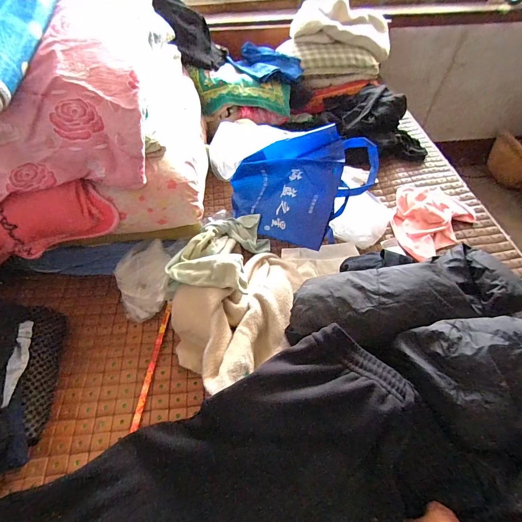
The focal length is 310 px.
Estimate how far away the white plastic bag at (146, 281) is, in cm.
83.5
